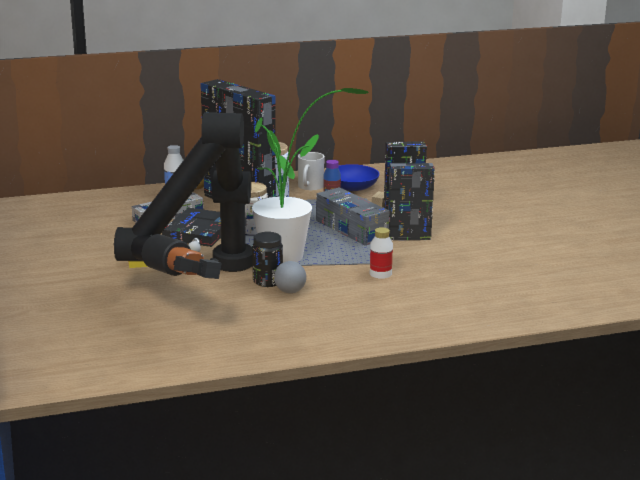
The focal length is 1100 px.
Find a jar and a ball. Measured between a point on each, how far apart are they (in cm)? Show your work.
Jar: at (266, 257), depth ≈ 226.6 cm
Ball: at (290, 277), depth ≈ 223.4 cm
Offset across the image ≈ 6.4 cm
Depth offset = 226.6 − 223.4 = 3.2 cm
Total distance = √(offset across the image² + depth offset²) = √(6.4² + 3.2²) = 7.2 cm
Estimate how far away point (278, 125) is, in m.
3.044
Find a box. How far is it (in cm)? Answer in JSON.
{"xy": [195, 227], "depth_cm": 252.4}
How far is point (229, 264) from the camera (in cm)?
235.0
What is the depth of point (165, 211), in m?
2.176
